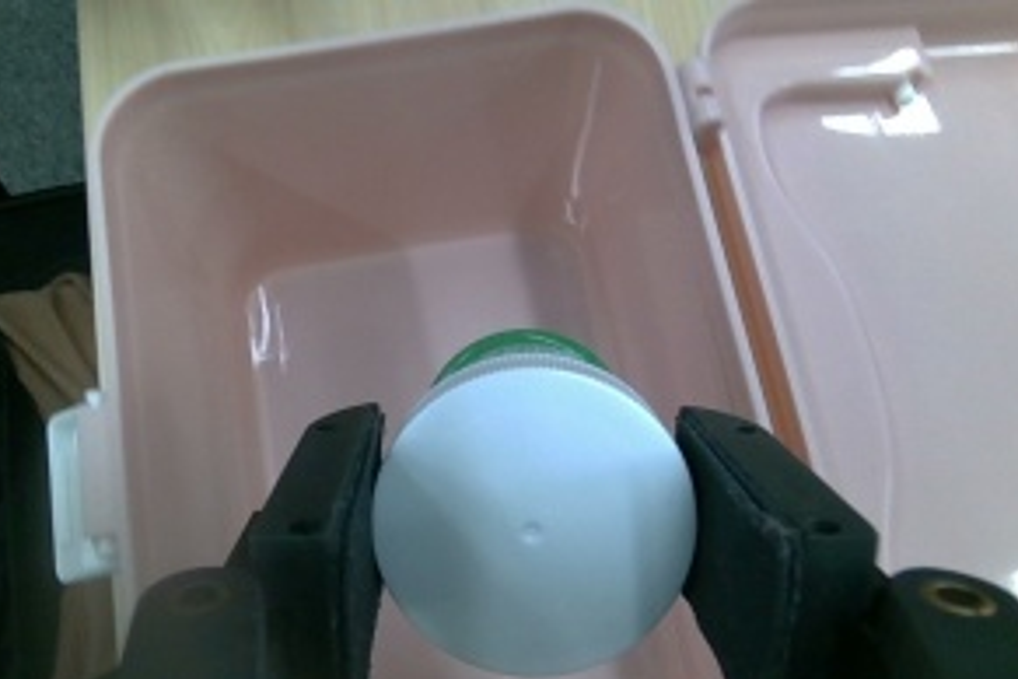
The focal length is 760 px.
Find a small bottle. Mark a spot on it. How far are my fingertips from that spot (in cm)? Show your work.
Where the fingertips would meet: at (520, 478), depth ≈ 11.2 cm
Small bottle: at (529, 519), depth ≈ 8.9 cm
Ahead = object depth - fingertip depth = 8.9 - 11.2 = -2.3 cm
Right of the fingertips ≈ -0.1 cm
Down from the fingertips ≈ 0.3 cm
Distance = √(ahead² + right² + down²) = √((-2.3)² + (-0.1)² + 0.3²) = 2.3 cm
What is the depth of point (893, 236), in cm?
30.2
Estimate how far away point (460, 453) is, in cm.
8.9
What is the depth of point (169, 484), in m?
0.207
